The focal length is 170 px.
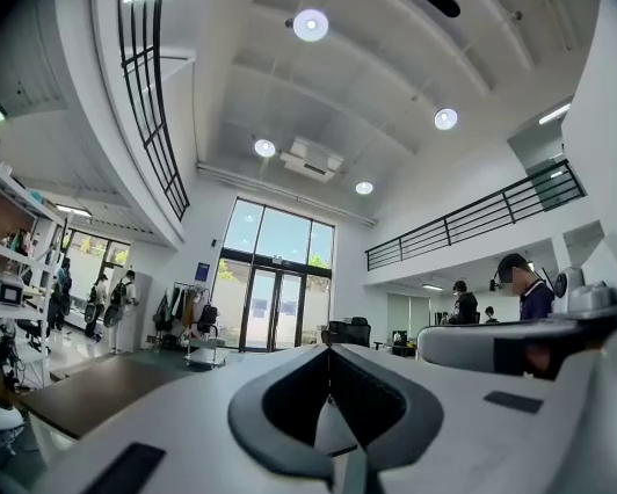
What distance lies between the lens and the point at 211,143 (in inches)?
181.25

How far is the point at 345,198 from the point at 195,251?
17.781ft

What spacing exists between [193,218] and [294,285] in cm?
356.9

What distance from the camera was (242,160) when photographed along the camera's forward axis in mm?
5573

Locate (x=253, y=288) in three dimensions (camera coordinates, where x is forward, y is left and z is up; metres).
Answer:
(4.948, 1.619, -1.184)

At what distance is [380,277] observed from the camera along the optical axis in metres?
5.360

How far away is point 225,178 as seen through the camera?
5.035 meters

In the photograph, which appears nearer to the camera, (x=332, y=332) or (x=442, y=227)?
(x=332, y=332)

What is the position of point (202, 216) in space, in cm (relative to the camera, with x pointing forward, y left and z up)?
(466.0, 302.7, 89.6)

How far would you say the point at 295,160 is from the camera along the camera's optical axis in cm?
486.3

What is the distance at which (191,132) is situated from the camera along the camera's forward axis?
362.1 cm

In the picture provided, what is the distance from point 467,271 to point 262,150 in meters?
6.367

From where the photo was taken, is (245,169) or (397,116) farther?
(245,169)

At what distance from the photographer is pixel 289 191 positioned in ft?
18.395

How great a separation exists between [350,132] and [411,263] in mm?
4273

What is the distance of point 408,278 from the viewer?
480.2cm

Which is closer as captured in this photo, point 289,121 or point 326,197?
point 289,121
